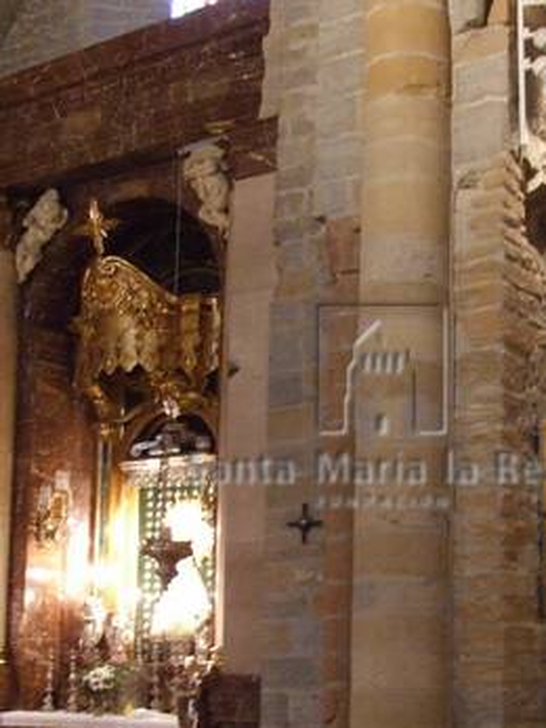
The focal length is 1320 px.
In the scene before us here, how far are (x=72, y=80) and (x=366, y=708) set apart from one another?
7473 mm

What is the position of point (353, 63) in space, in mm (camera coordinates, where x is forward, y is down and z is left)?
(6698, -1515, -411)

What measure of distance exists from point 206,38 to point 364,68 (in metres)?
4.36

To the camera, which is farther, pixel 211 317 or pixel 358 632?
pixel 211 317

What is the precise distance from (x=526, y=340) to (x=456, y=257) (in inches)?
21.1

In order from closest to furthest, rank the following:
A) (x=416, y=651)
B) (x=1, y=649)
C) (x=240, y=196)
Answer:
(x=416, y=651)
(x=240, y=196)
(x=1, y=649)

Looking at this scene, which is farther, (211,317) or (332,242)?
(211,317)

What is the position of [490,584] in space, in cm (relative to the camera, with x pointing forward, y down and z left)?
(573, 97, -96)

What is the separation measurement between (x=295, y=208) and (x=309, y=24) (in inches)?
41.0

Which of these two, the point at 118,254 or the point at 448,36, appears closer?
the point at 448,36

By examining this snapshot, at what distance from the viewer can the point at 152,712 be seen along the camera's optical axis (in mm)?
11111

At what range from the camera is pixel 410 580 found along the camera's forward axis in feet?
18.6

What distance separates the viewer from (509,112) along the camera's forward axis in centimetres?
625

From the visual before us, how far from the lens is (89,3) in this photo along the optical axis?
13.7 m

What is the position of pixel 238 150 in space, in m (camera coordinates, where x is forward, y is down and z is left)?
(8.71, -1.40, 0.22)

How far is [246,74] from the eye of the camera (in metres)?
10.5

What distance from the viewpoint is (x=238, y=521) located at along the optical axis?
7866 mm

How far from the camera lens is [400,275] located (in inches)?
235

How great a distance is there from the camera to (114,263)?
39.0 ft

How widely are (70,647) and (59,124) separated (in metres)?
4.67

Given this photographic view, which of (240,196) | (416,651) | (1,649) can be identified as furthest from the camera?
(1,649)

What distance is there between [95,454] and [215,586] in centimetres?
268

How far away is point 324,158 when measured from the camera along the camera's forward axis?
670 cm
